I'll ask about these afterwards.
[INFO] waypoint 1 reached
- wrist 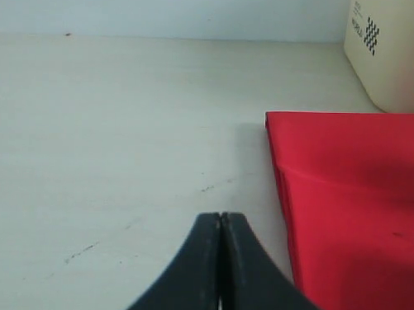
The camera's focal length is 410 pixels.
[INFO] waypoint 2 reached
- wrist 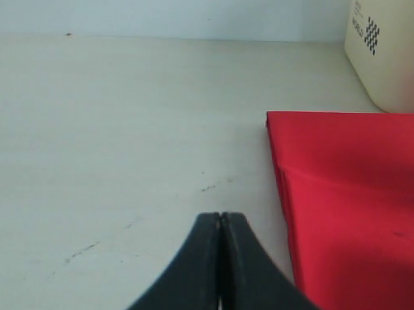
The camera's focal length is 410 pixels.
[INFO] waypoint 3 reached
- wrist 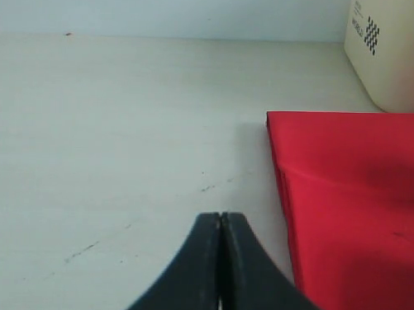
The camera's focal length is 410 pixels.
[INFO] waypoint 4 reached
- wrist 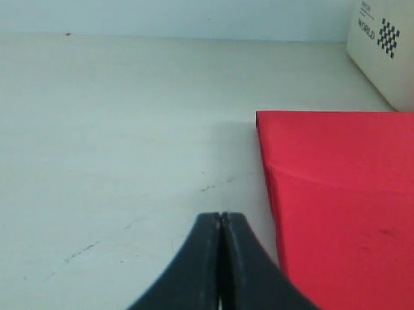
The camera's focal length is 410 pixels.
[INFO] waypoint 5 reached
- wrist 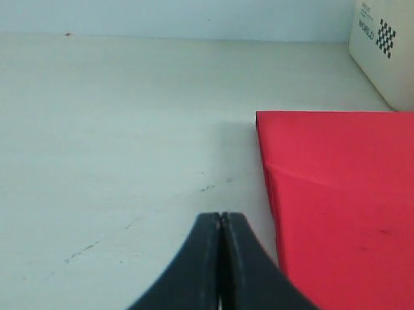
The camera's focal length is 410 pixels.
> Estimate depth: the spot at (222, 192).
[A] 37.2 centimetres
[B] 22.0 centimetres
[A]
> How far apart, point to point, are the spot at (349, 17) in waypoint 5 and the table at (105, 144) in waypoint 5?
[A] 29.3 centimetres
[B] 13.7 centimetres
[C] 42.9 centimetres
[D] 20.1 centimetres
[C]
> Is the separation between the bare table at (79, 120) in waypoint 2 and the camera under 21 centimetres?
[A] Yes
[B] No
[B]
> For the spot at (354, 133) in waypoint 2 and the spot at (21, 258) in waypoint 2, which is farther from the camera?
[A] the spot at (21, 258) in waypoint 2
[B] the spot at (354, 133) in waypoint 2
[B]
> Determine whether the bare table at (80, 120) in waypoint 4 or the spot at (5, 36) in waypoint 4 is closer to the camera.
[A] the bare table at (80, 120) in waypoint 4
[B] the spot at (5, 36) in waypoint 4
[A]
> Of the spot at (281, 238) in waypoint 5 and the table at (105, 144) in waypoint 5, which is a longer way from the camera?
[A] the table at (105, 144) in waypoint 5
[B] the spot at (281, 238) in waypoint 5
[A]
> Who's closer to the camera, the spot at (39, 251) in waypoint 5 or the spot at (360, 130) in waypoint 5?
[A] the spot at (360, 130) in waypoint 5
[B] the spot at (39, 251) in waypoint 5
[B]
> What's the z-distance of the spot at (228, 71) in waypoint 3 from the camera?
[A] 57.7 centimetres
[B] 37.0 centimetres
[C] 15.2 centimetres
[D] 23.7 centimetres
[A]
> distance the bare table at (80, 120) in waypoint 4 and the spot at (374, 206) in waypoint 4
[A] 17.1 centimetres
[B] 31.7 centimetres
[B]
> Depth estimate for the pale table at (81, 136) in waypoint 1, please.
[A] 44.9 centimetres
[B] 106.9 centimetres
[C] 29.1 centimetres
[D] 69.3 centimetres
[A]
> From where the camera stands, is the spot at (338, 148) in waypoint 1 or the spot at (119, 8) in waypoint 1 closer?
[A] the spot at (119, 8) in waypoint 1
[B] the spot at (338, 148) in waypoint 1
[B]
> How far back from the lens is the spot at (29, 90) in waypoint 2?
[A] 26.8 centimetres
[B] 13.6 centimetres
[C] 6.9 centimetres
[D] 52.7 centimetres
[D]
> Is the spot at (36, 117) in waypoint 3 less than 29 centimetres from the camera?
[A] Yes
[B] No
[B]
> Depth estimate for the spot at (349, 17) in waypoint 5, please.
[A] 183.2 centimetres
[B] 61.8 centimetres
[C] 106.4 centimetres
[B]
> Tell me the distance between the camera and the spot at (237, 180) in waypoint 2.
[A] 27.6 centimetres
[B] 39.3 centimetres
[B]
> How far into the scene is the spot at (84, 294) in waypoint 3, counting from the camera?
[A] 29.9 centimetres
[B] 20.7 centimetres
[A]
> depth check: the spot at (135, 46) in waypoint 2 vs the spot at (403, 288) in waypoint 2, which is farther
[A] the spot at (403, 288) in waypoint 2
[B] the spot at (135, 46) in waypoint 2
[B]
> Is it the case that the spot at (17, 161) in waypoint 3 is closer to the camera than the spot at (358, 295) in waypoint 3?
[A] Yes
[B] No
[B]
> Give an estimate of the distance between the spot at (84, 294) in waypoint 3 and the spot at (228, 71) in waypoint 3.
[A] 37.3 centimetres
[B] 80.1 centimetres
[A]
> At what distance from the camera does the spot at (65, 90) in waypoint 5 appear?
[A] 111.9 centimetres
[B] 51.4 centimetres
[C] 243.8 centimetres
[B]
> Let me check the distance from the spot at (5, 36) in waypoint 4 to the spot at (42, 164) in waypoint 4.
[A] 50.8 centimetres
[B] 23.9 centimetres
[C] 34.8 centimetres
[C]
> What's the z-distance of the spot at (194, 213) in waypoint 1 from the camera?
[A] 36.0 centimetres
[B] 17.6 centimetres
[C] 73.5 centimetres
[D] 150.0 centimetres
[A]
